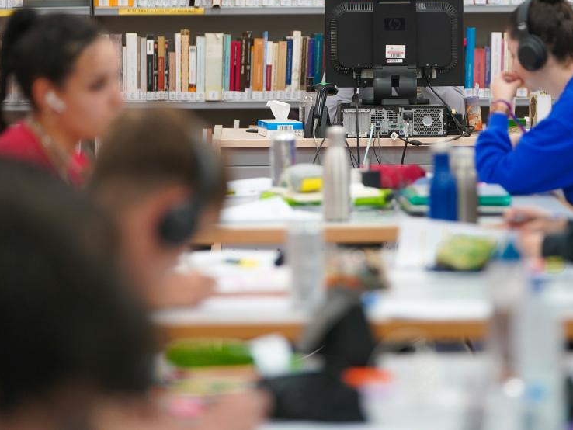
Is the student wearing headphones seen at [568, 85] more distant from the camera than 9 metres?
A) Yes
B) No
=> B) No
Work out how far the metal water bottle seen at [336, 178] is from the student wearing headphones seen at [568, 85].
A) 1.4 metres
B) 0.6 metres
C) 0.9 metres
=> C) 0.9 metres
What depth would a depth sensor at the camera report for the metal water bottle seen at [336, 178]?
A) 1.9 metres
B) 1.3 metres
C) 2.8 metres
D) 4.1 metres
=> D) 4.1 metres
in the picture how much farther away the surface at [345, 24] is than the surface at [178, 224]
A) 1.5 metres
B) 2.8 metres
C) 5.2 metres
=> B) 2.8 metres
which one is more distant the surface at [369, 121] or the black over-ear headphones seen at [196, 202]
A) the surface at [369, 121]
B) the black over-ear headphones seen at [196, 202]
=> A) the surface at [369, 121]
Along the viewing direction, how far away is the surface at [87, 63]?
A) 4.0 metres
B) 6.4 metres
=> A) 4.0 metres
Say how far the surface at [369, 121] is from the black over-ear headphones seen at [196, 202].
A) 8.2 metres
B) 2.7 metres
C) 14.5 metres
D) 4.7 metres
=> B) 2.7 metres
